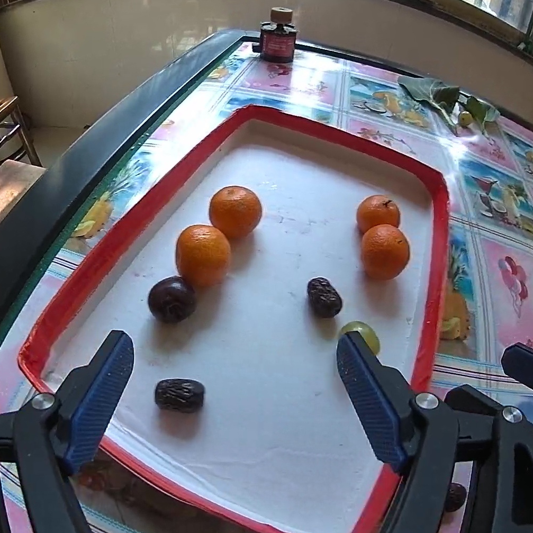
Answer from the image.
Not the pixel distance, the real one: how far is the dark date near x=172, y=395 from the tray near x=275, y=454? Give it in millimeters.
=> 60 millimeters.
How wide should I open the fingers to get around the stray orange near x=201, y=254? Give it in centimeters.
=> 3.0 centimeters.
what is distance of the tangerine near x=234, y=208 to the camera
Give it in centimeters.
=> 20.1 centimeters.
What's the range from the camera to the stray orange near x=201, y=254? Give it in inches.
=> 7.0 inches.
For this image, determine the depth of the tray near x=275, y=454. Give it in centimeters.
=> 13.9 centimeters.
